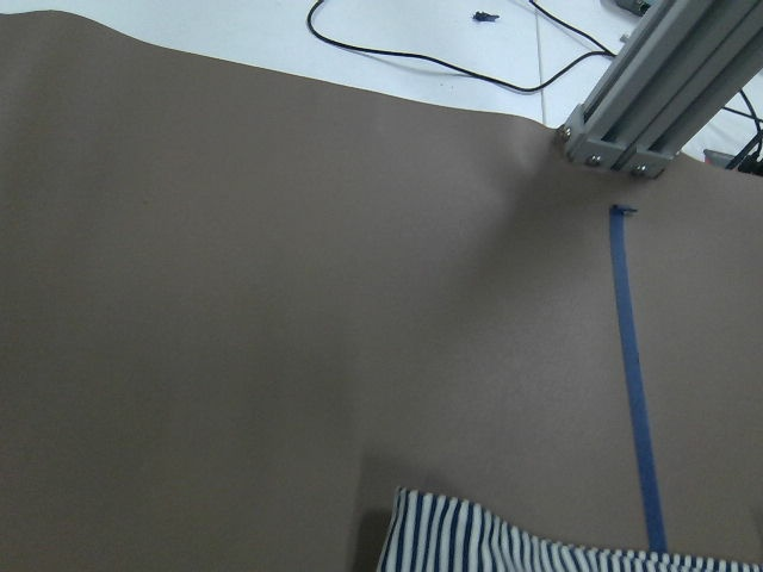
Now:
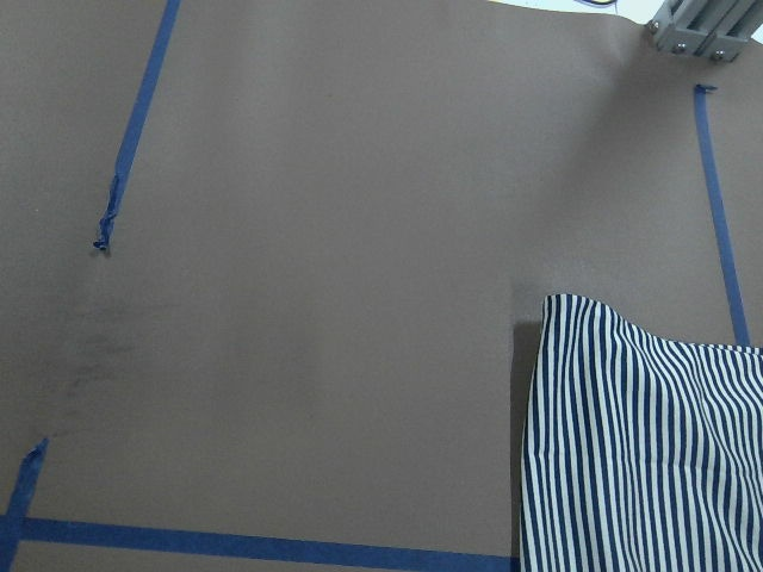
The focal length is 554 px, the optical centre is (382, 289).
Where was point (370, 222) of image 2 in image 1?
[171, 378]
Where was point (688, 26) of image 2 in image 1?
[603, 137]
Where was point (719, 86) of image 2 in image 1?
[639, 208]
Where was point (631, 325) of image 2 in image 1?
[510, 529]
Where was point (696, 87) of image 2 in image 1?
[613, 208]
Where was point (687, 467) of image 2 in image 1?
out of view
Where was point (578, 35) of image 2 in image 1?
[478, 138]
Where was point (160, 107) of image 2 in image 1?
out of view
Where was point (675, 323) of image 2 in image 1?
[570, 527]
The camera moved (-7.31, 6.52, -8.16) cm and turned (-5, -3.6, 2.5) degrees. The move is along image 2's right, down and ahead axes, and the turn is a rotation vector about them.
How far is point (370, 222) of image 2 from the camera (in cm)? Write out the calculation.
Match in image 1: (171, 378)
Lens distortion: small
Without the rotation = (171, 378) rotated by (5, 3.6, -2.5) degrees = (215, 336)
Shift in x = 215 - 370 = -155 px
Pixels from centre = 215 - 382 = -167 px
Depth = (focal length × move right - pixels from centre × move ahead) / shift = (554 × (-7.31) - (-167) × (-8.16)) / (-155) = (-4049.74 - 1362.72) / (-155) = -5412.46 / (-155) = 34.9 cm
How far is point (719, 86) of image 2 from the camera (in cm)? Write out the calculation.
Match in image 1: (639, 208)
Lens distortion: small
Without the rotation = (639, 208) rotated by (5, 3.6, -2.5) degrees = (683, 142)
Shift in y = 142 - 86 = 56 px
Pixels from centre = 142 - 289 = -147 px
Depth = (focal length × move down - pixels from centre × move ahead) / shift = (554 × 6.52 - (-147) × (-8.16)) / 56 = (3612.08 - 1199.52) / 56 = 2412.56 / 56 = 43.1 cm
